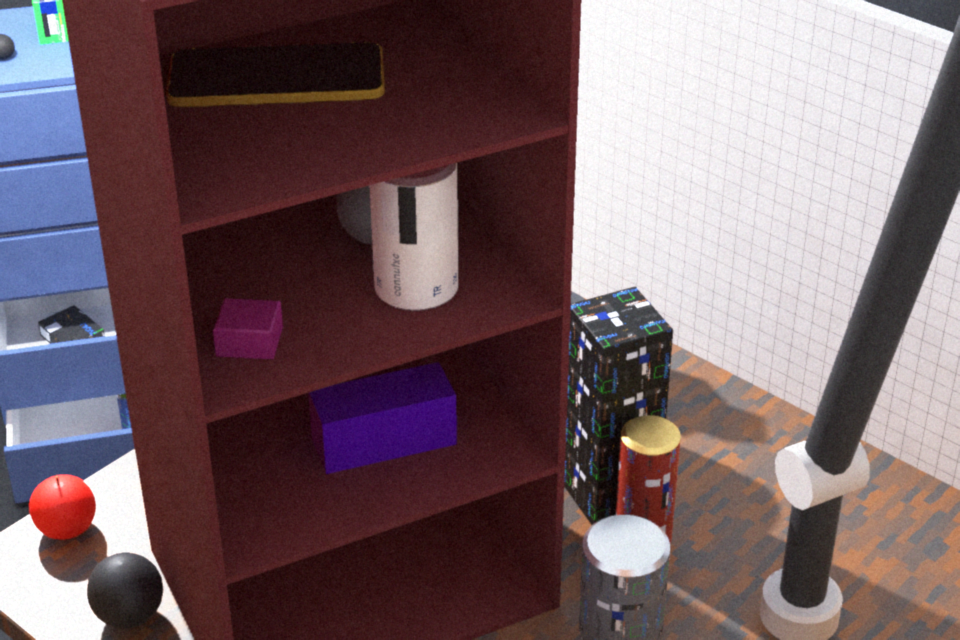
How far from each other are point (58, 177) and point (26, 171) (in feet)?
0.162

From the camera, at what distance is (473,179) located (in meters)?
1.452

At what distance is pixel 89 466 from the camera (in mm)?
2806

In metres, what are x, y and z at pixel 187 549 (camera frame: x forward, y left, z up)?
(1.435, 0.241, -0.189)

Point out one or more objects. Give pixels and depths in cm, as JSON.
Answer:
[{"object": "phone", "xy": [275, 74], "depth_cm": 130.0}, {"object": "can", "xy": [416, 239], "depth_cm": 130.8}]

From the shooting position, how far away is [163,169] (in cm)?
112.3

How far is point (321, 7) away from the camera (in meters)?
1.383

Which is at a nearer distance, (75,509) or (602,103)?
(75,509)

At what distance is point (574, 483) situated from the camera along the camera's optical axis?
166.0cm

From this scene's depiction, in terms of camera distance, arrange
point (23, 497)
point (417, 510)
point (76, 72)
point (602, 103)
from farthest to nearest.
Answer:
point (23, 497) → point (602, 103) → point (417, 510) → point (76, 72)

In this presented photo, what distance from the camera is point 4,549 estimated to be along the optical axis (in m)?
1.622

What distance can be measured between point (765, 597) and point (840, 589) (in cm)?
9.2

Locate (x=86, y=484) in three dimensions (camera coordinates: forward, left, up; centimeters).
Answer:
(162.8, 36.8, -15.4)

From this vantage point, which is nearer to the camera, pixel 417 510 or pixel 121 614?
pixel 417 510

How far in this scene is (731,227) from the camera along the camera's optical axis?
1.732 metres

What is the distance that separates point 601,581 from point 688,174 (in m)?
0.472

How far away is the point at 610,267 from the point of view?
74.13 inches

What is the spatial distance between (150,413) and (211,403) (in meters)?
0.171
